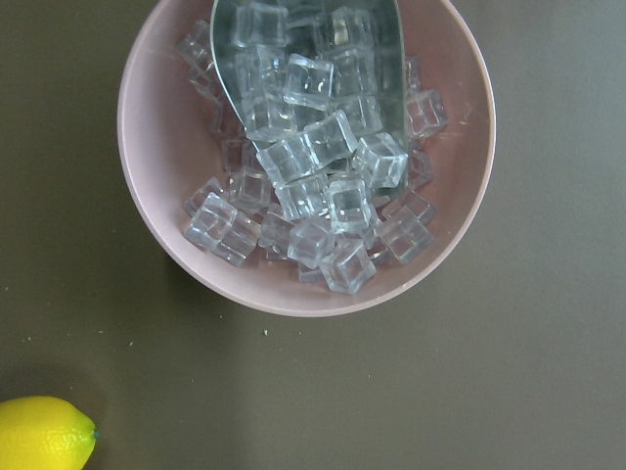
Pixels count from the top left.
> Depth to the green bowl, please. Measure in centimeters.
Not found
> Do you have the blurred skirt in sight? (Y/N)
N
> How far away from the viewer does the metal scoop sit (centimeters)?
23.8 centimetres
